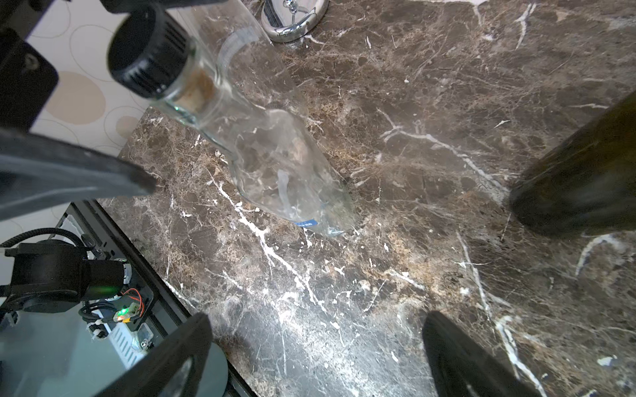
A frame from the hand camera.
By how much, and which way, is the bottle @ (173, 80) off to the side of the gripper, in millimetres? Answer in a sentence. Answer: The sideways correction needed to align the end effector with the bottle @ (173, 80) is 50 millimetres left.
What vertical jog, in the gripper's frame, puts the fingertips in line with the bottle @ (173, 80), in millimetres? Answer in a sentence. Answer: In the wrist view, the vertical jog that puts the tool tip in line with the bottle @ (173, 80) is 87 millimetres up.
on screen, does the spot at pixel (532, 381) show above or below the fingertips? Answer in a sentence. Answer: The spot at pixel (532, 381) appears below the fingertips in the image.
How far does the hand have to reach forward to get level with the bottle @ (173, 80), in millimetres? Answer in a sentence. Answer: The approach-axis offset between the TCP and the bottle @ (173, 80) is 21 millimetres.
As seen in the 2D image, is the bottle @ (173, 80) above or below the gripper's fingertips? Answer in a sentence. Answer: In the 2D image, the bottle @ (173, 80) is above the gripper's fingertips.
